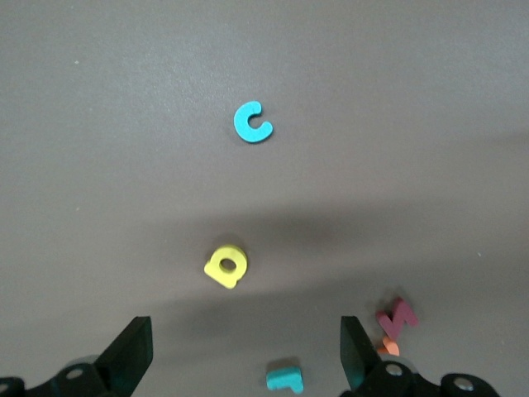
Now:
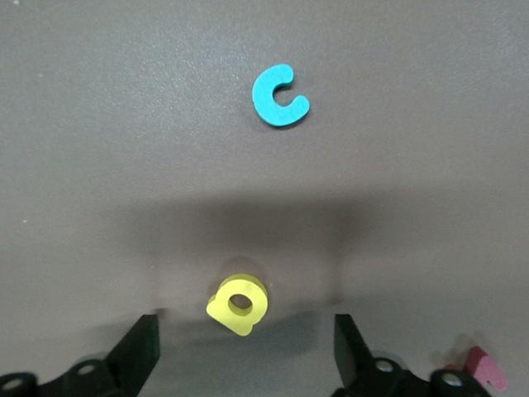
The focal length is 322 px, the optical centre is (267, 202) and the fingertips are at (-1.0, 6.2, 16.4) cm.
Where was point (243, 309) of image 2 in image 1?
[230, 270]
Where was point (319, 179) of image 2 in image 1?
[281, 178]
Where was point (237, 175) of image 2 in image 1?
[225, 176]
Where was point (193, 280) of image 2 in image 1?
[194, 250]
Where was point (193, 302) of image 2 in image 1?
[194, 265]
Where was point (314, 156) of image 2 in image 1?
[277, 162]
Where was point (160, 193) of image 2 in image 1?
[171, 188]
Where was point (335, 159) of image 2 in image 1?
[292, 164]
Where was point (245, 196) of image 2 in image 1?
[230, 190]
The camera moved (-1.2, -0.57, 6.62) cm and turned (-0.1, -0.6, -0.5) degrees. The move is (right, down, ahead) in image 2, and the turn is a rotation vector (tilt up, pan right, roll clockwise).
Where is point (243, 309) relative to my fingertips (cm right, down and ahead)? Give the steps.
Same point in image 1: (230, 270)
Lens distortion: small
With the camera's turn undone = (230, 270) rotated by (0.1, 0.6, 0.5) degrees = (233, 269)
Shift in y = 269 − 309 = -40 px
Pixels from centre = 269 − 202 = 67 px
Depth = (focal length × move down − pixels from centre × move ahead) / shift = (322 × (-0.57) − 67 × 6.62) / (-40) = (-183.54 − 443.54) / (-40) = -627.08 / (-40) = 15.7 cm
Right of the camera = (x − centre x) × depth / focal length = (243 − 267) × 15.7 / 322 = -1.2 cm
Down from the camera = (y − centre y) × depth / focal length = (309 − 202) × 15.7 / 322 = 5.2 cm
Offset = (right, down, depth) − fingertips = (-1.2, 5.2, 15.7) − (-1.0, 6.2, 16.4) = (-0.2, -1.0, -0.7) cm
If I closed now, would that point be between the fingertips? maybe
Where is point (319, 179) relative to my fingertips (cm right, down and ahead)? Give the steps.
Same point in image 1: (281, 178)
Lens distortion: small
With the camera's turn undone = (281, 178) rotated by (0.1, 0.6, 0.5) degrees = (285, 178)
Shift in x = 285 − 319 = -34 px
Pixels from centre = 285 − 267 = 18 px
Depth = (focal length × move right − pixels from centre × move ahead) / shift = (322 × (-1.2) − 18 × 6.62) / (-34) = (-386.4 − 119.16) / (-34) = -505.56 / (-34) = 14.9 cm
Right of the camera = (x − centre x) × depth / focal length = (319 − 267) × 14.9 / 322 = 2.4 cm
Down from the camera = (y − centre y) × depth / focal length = (179 − 202) × 14.9 / 322 = -1.1 cm
Offset = (right, down, depth) − fingertips = (2.4, -1.1, 14.9) − (-1.0, 6.2, 16.4) = (3.4, -7.3, -1.5) cm
If I closed now, would that point be between the fingertips? no
